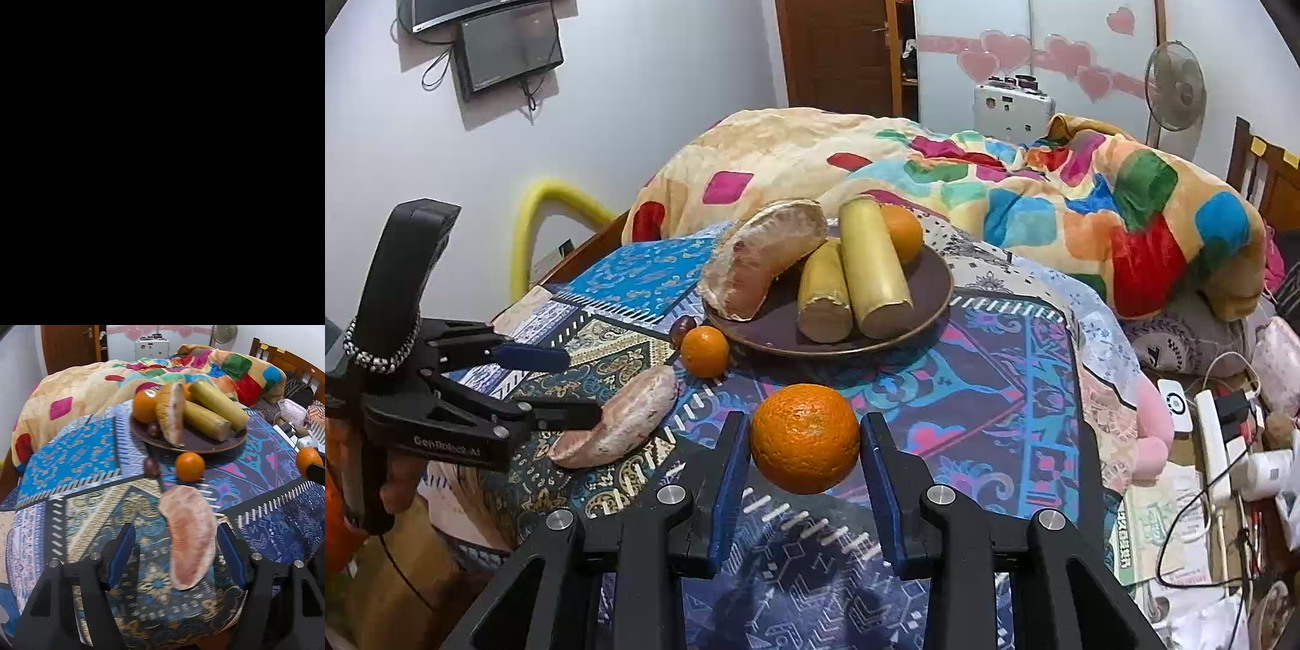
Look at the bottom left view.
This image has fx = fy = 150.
Input: If you measured straight from the small dark fruit @ (x=154, y=429) to the surface at (x=89, y=493) with a ruler, what would you get (inches)?
Output: 4.7
Input: Quick one: the small dark fruit @ (x=154, y=429) or the mandarin @ (x=190, y=466), which is farther out from the camera?
Output: small dark fruit
Input: Could you work out the distance between the mandarin @ (x=190, y=466) and the surface at (x=204, y=587) (inches)?
Output: 4.7
Input: Is the surface at (x=281, y=447) farther from the camera than the surface at (x=291, y=581), or is it the other way around?
Output: surface at (x=281, y=447)
Input: Tell me how far into the scene the surface at (x=99, y=390) sits, measured from the camera. I need it in inches.
Output: 15.8
Input: Could you figure out which of the surface at (x=69, y=496) and the surface at (x=204, y=587) is farther away?
Output: surface at (x=69, y=496)
